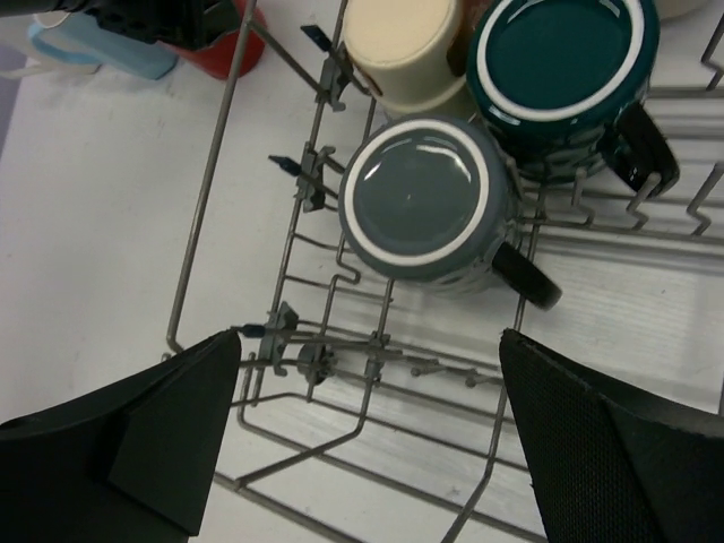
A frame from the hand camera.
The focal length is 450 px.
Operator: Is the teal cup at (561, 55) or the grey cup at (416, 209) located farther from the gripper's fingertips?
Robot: teal cup
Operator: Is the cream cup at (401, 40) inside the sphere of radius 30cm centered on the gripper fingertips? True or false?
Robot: True
